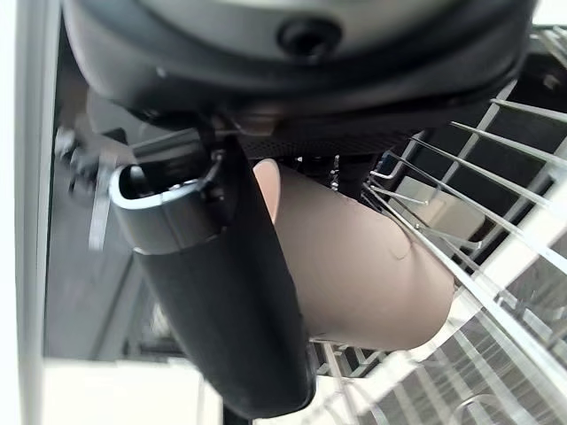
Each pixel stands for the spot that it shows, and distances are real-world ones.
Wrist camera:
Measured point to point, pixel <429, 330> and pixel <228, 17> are 0.15 metres apart.
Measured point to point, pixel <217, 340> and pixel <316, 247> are 0.05 metres apart.
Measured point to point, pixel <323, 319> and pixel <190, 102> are 0.09 metres apart.
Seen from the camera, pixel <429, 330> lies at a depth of 0.13 metres.
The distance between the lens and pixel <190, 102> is 0.05 metres.
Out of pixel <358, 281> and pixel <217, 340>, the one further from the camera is pixel <358, 281>.
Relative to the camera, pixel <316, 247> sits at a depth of 0.10 metres.
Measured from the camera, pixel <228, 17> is 0.04 metres away.
